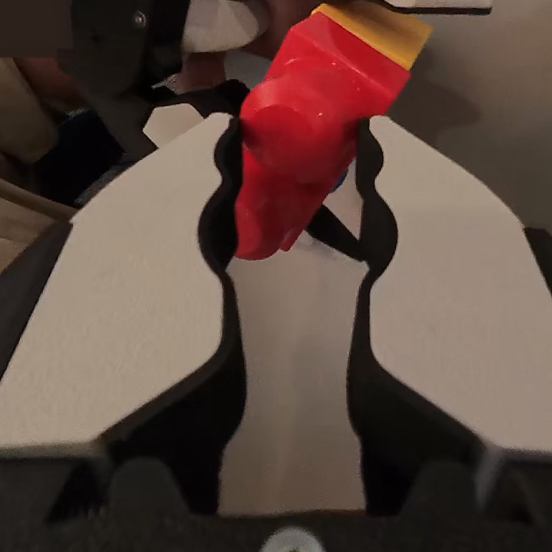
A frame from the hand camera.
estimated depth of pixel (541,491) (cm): 6.2
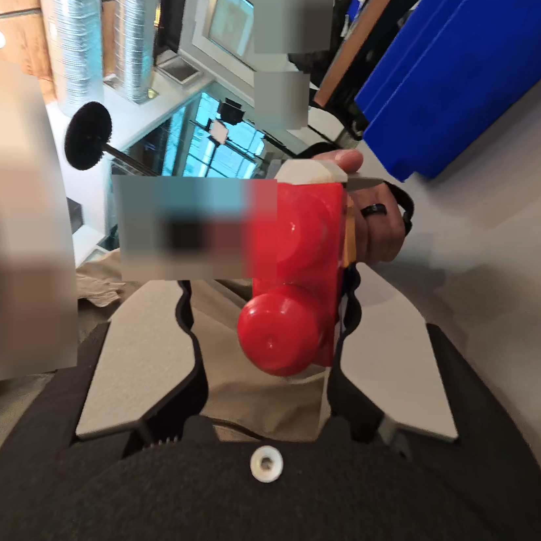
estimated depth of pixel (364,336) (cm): 8.1
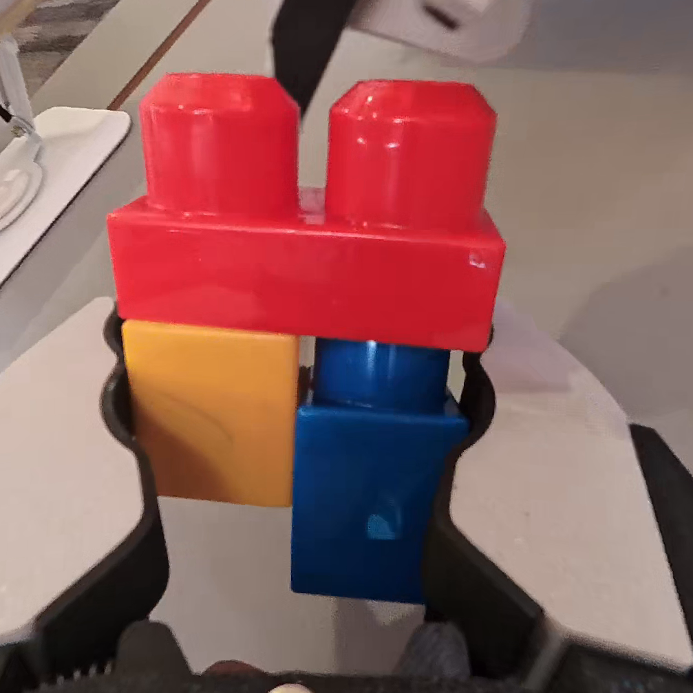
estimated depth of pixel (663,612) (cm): 6.6
